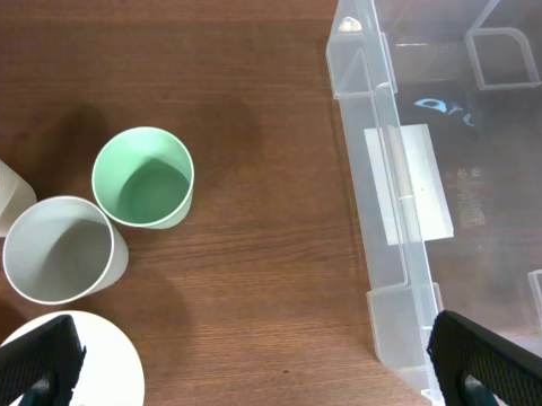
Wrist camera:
If this photo were flipped horizontally, would the green cup appear on the left or right side of the gripper? -> right
After the wrist spins the camera 360 degrees about its viewing axis, where does the green cup appear, left or right? -> left
